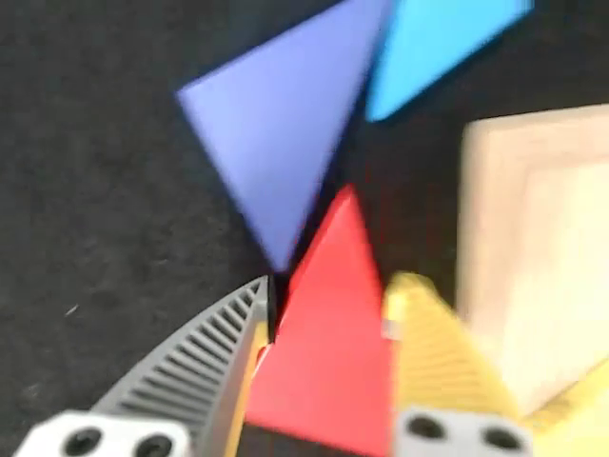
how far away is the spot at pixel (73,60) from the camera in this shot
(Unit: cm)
8.9
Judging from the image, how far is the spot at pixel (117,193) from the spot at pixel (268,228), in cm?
3.6
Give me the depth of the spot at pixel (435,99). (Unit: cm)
9.3
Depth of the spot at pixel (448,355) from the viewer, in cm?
9.5
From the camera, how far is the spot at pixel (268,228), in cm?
10.5
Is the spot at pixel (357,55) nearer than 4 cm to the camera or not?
No
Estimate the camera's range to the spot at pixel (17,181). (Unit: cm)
10.1
